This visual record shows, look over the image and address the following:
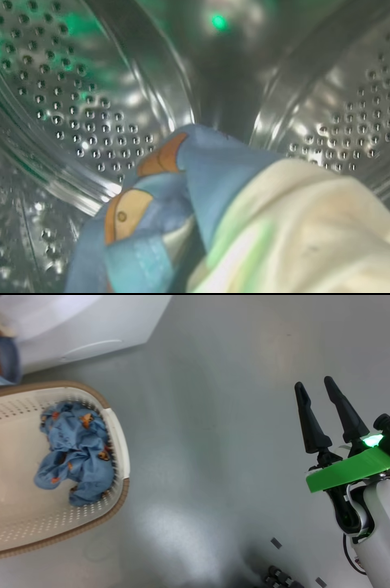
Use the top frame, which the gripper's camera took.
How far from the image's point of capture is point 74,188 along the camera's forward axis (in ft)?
1.148

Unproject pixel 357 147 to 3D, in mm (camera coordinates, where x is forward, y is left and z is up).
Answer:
(320, -170, -1)

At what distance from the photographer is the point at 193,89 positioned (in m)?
0.305

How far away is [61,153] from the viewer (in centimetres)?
34.9

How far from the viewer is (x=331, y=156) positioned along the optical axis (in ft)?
1.074

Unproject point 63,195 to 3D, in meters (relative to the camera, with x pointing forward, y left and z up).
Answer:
(0.342, 0.130, -0.049)

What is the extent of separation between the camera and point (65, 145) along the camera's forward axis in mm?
345

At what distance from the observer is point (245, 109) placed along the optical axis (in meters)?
0.303

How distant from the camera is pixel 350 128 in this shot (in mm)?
315

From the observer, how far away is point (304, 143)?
1.071ft

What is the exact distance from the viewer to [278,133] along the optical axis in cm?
32.0
